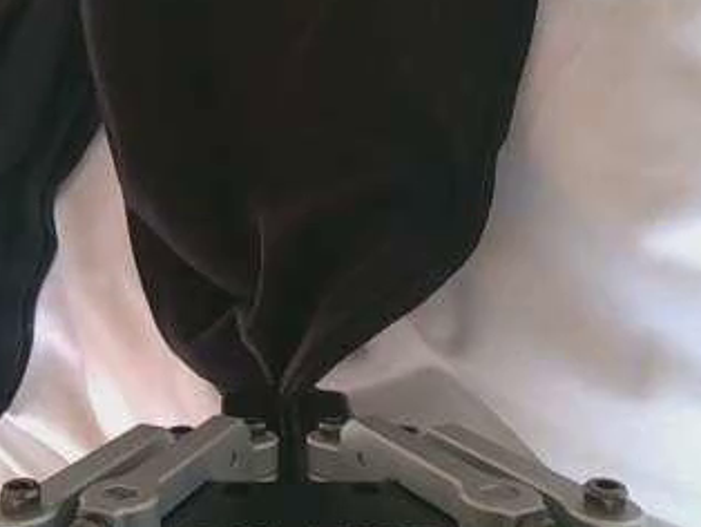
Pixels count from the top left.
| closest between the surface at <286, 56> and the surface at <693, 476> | The surface at <693, 476> |
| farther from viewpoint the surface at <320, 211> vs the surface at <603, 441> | The surface at <320, 211> |
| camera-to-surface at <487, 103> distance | 8 inches |
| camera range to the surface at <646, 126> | 7 inches |
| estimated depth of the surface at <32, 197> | 14 inches |
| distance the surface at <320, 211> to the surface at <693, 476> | 4 inches |
